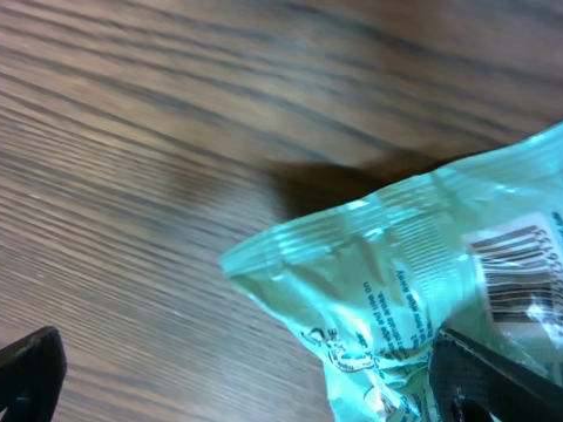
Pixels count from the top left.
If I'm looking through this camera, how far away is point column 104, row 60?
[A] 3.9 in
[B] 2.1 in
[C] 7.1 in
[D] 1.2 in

A

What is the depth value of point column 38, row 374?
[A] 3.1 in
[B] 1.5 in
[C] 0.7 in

A

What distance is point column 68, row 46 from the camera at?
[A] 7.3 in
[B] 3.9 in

B

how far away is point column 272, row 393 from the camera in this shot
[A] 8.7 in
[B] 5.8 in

B

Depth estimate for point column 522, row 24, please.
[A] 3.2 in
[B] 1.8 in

A

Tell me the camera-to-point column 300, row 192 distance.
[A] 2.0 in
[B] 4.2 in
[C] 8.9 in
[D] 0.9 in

B

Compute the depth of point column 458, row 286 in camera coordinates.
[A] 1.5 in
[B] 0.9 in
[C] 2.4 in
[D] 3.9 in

D

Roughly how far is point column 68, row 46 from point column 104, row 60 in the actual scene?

0.4 in

